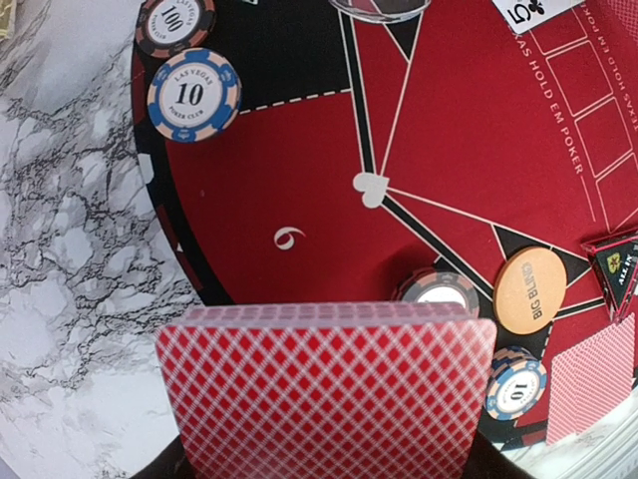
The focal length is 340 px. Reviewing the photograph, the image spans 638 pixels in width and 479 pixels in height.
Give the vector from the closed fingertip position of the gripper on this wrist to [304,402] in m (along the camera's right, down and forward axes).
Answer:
(-0.005, -0.025, -0.036)

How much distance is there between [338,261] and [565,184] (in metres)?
0.131

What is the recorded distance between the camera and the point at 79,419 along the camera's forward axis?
17.3 cm

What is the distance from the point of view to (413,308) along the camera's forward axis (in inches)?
2.43

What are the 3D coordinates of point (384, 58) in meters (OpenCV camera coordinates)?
(0.027, -0.085, 0.136)

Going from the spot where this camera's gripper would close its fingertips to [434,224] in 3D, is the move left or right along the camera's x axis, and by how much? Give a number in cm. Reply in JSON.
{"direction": "right", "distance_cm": 5.0}

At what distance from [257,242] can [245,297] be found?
0.027 metres

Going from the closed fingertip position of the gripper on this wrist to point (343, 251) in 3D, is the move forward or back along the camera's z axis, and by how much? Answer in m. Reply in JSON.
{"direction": "forward", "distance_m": 0.059}

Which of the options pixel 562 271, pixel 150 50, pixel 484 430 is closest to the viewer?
pixel 150 50

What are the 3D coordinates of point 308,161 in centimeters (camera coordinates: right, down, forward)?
(-0.7, -3.7, 14.4)

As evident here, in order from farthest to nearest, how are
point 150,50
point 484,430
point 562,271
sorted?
1. point 484,430
2. point 562,271
3. point 150,50

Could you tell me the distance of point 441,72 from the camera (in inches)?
5.40

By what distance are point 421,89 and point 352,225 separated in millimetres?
71

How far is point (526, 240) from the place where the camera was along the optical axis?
0.504ft

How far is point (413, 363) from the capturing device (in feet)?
0.183

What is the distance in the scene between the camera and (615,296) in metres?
0.155

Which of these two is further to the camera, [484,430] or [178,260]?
[484,430]

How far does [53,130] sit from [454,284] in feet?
0.729

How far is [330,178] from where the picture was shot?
0.146 metres

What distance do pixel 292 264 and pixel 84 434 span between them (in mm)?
208

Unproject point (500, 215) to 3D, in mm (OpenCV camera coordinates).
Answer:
(87, -15, 151)

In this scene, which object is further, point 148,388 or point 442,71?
point 148,388

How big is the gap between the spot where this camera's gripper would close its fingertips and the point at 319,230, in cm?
8.3

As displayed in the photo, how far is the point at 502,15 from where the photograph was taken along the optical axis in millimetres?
130

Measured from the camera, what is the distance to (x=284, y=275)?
154mm

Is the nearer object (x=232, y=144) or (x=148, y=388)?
(x=232, y=144)

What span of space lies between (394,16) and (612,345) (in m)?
0.247
